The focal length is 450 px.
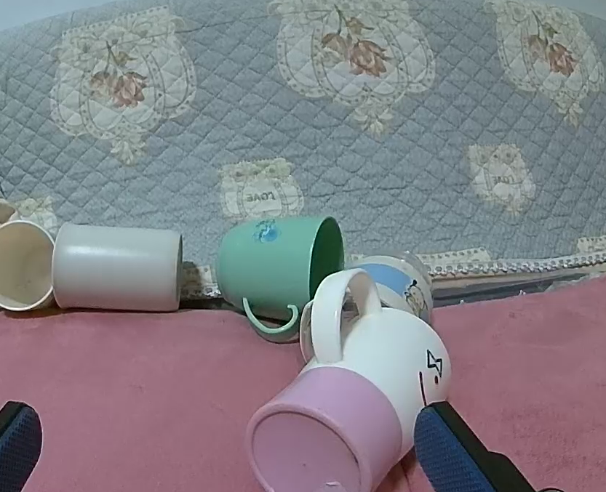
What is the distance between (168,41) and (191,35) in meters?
0.029

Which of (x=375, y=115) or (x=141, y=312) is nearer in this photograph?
(x=141, y=312)

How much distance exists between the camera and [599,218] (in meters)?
0.495

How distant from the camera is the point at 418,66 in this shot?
19.90 inches

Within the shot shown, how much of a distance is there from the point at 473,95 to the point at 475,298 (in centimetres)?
25.3

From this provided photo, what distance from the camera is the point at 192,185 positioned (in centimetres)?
49.2

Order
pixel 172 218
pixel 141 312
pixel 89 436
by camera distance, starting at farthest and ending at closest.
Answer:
pixel 172 218 > pixel 141 312 > pixel 89 436

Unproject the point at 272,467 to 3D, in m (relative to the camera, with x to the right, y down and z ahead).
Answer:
(-0.011, 0.100, 0.185)

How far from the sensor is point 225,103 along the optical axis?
0.500 metres

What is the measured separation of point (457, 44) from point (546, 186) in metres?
0.206

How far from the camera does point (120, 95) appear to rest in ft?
1.630

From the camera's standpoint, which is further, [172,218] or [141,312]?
[172,218]

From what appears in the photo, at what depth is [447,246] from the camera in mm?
469

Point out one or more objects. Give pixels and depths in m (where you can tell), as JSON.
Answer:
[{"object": "tipped pink-and-white cup", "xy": [351, 400], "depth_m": 0.177}, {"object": "green mug", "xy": [278, 261], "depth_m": 0.342}, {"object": "small clear cup", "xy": [405, 287]}]

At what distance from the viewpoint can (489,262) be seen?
1.489ft

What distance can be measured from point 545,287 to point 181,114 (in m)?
0.460

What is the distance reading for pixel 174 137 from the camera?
500 mm

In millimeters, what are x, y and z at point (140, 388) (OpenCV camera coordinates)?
(-102, 91, 261)
